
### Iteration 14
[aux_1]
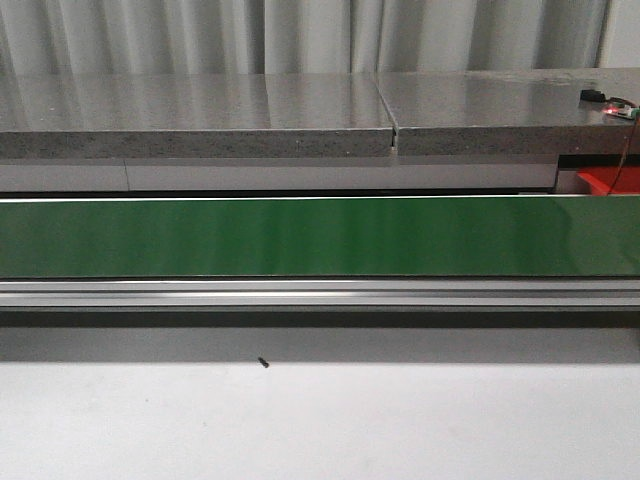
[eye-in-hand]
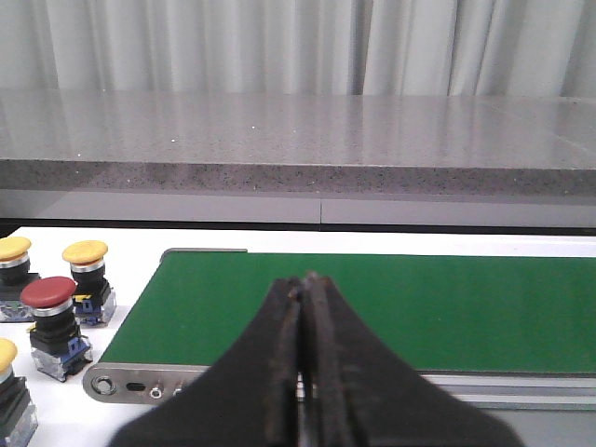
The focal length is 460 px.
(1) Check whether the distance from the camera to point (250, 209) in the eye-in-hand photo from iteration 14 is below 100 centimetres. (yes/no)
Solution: yes
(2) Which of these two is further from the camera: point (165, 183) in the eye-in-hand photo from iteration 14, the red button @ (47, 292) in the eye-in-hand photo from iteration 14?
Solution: point (165, 183) in the eye-in-hand photo from iteration 14

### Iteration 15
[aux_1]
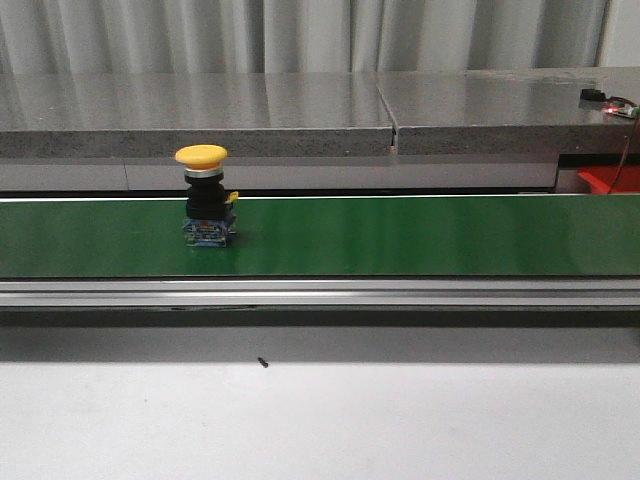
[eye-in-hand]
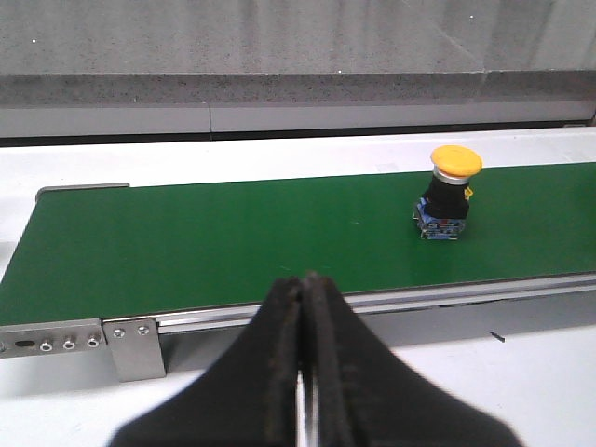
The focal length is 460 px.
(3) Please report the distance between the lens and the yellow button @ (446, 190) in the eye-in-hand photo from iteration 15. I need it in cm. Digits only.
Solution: 36
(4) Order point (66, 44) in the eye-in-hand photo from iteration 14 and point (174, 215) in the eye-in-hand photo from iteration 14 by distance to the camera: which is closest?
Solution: point (174, 215) in the eye-in-hand photo from iteration 14
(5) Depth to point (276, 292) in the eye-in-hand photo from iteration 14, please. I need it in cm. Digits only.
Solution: 11
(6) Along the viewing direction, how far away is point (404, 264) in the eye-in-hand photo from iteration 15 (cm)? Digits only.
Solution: 36
